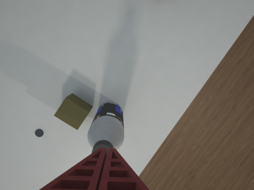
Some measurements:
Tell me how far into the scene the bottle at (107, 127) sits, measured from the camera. 27.7 centimetres
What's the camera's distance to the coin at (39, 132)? 42.9 centimetres
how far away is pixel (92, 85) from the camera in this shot 41.5 centimetres
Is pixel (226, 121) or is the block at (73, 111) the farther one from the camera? Pixel (226, 121)
